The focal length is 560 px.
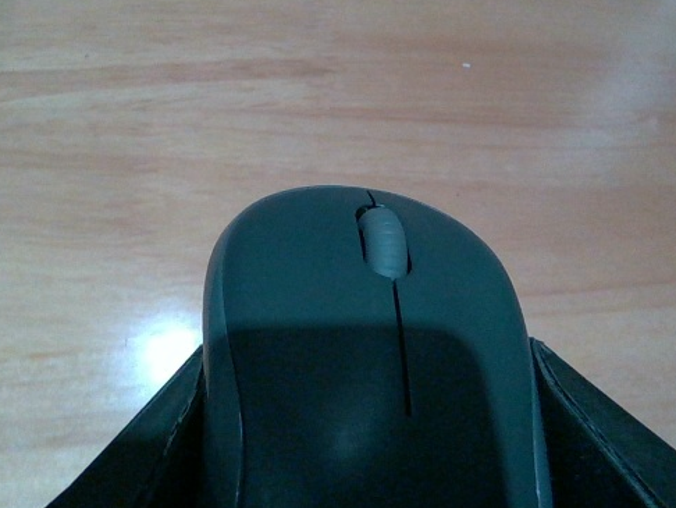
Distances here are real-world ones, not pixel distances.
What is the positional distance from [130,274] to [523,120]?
0.478 ft

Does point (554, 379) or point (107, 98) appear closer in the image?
point (554, 379)

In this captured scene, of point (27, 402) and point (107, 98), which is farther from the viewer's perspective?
point (107, 98)

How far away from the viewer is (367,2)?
0.220 m

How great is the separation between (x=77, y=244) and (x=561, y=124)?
0.555ft

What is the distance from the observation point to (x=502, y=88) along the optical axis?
0.685ft

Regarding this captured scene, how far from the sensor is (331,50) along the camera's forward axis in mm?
202

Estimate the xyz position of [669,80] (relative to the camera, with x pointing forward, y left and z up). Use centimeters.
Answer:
(22.9, -13.6, 7.2)

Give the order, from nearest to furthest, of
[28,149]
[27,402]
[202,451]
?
[202,451]
[27,402]
[28,149]

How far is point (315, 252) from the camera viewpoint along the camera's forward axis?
0.092 m

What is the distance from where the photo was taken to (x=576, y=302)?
165 millimetres

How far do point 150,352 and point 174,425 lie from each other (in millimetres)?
62

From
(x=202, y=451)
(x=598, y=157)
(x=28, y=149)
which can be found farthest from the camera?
(x=598, y=157)

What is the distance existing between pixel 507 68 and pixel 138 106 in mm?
138

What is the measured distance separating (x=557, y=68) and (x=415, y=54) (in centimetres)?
5.9

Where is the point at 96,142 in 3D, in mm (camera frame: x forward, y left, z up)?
(163, 73, 34)

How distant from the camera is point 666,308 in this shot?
0.556ft

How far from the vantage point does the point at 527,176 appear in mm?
189

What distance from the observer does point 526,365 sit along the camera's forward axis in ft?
0.298

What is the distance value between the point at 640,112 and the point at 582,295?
3.72 inches

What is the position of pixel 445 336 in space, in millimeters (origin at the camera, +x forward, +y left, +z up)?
(84, -16, -12)

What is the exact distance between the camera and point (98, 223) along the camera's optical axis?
5.89 inches

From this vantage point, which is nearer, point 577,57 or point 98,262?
point 98,262
